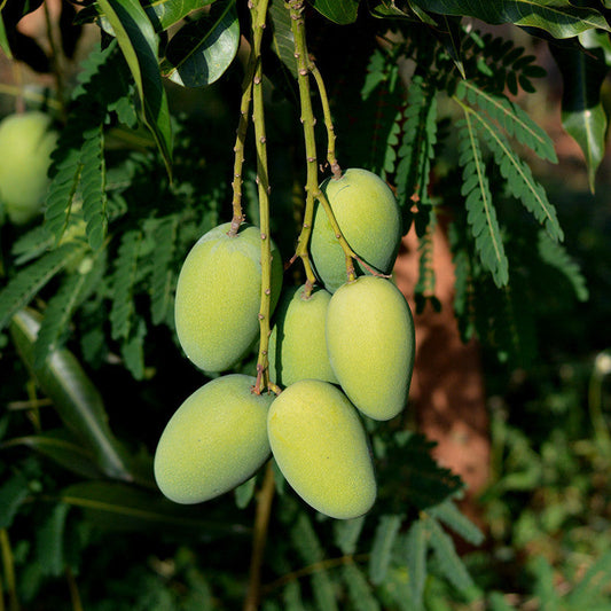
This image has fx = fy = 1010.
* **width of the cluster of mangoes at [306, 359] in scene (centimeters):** 16
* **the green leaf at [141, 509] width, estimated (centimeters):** 4
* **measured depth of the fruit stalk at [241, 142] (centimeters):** 65
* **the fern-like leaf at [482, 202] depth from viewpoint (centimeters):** 80
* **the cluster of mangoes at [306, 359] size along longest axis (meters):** 0.24
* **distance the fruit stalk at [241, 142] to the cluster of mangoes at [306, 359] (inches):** 6
